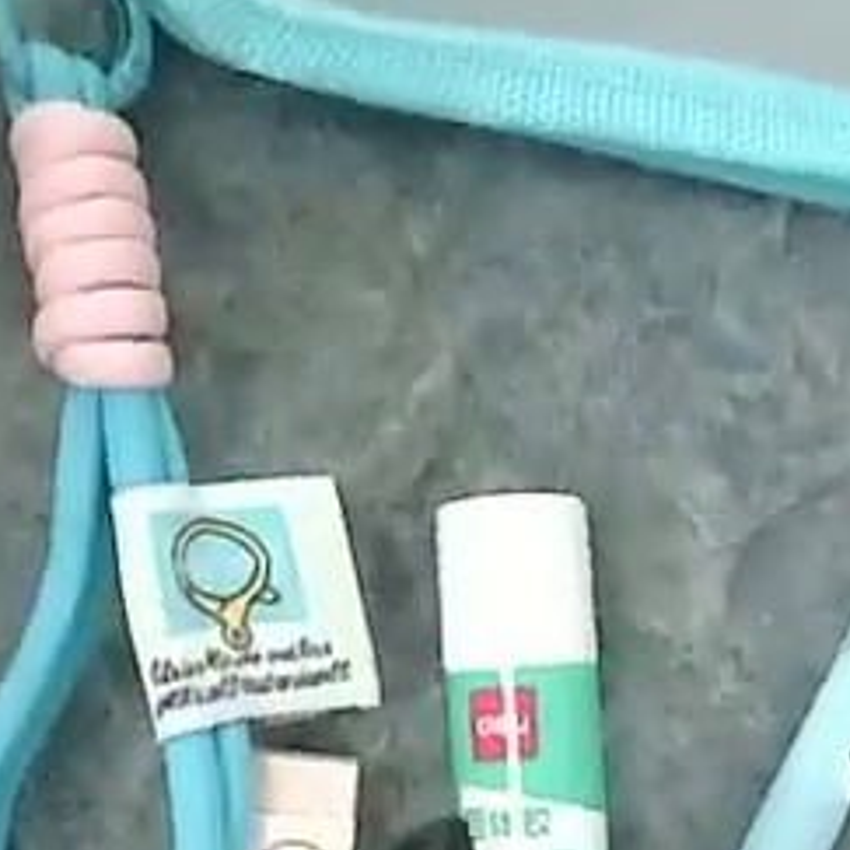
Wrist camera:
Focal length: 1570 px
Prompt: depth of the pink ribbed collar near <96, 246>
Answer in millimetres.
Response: around 188 mm

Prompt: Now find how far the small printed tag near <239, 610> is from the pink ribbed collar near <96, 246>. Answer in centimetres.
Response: around 5 cm

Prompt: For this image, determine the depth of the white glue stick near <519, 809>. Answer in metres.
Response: around 0.19 m

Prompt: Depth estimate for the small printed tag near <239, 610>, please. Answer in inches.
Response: around 7 in

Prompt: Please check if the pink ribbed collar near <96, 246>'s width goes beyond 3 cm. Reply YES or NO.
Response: NO

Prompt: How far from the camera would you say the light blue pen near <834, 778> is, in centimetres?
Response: around 21 cm

